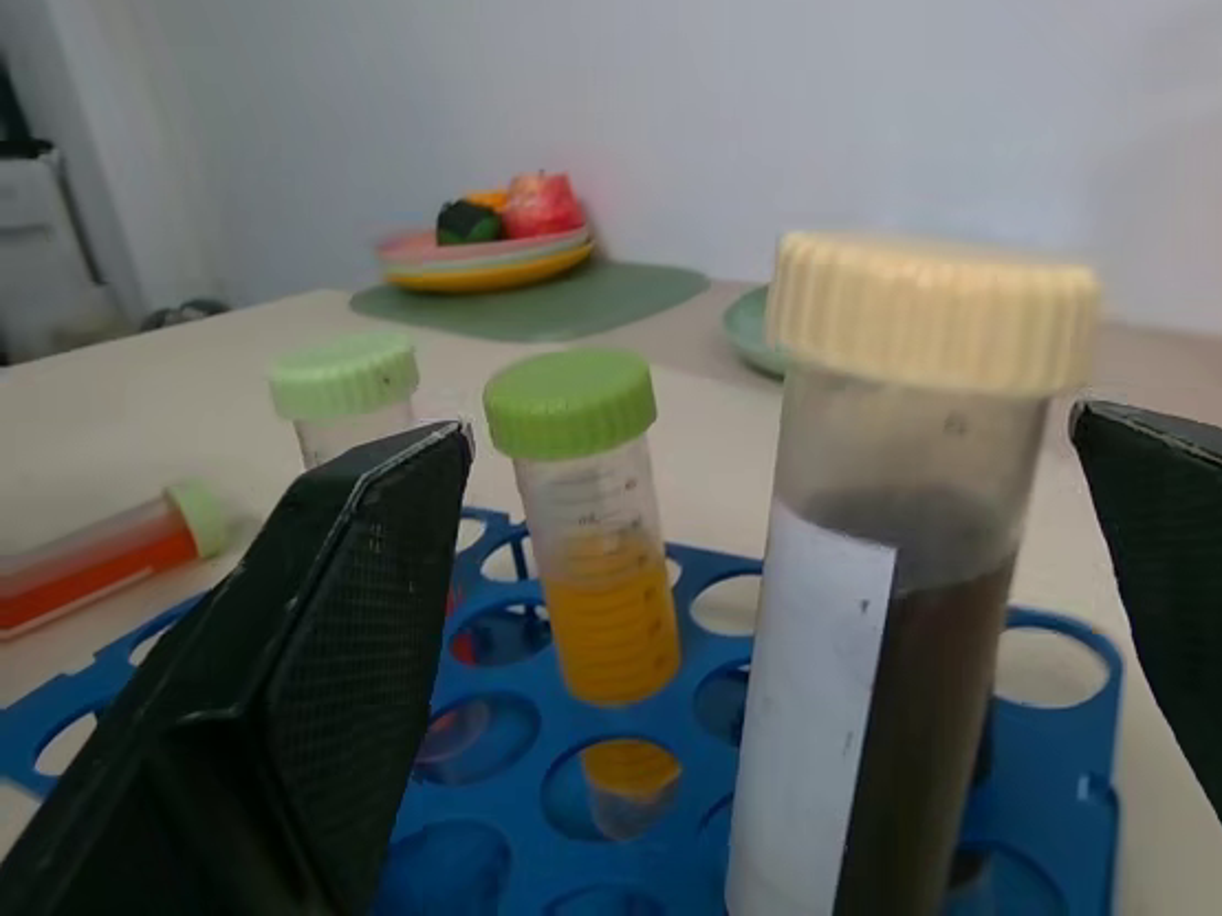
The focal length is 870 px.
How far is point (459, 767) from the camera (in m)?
0.184
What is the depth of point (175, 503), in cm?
35.6
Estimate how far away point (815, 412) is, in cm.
9.5
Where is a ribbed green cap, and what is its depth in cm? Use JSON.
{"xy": [569, 404], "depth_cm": 16.6}
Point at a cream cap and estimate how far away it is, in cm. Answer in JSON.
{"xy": [912, 311], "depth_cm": 8.5}
